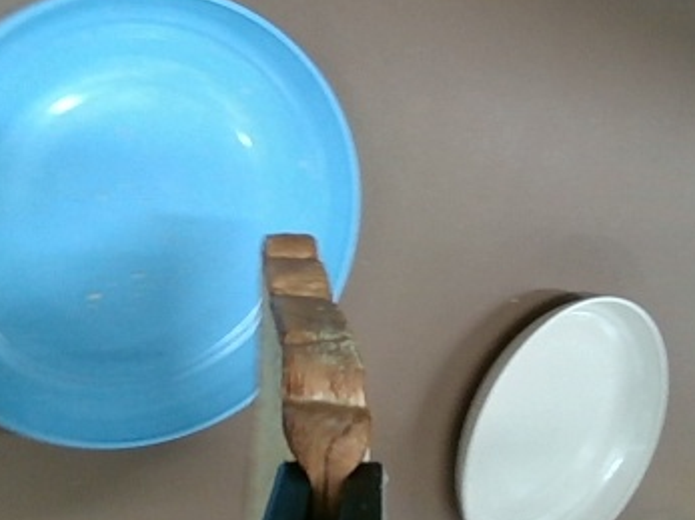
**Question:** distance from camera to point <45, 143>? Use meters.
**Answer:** 0.32 m from the camera.

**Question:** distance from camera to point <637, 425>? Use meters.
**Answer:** 0.60 m from the camera.

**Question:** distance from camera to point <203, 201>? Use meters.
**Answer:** 0.36 m from the camera.

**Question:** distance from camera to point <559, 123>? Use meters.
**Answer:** 0.49 m from the camera.

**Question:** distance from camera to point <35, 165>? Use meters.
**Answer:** 0.32 m from the camera.

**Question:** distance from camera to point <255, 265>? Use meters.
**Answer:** 0.39 m from the camera.

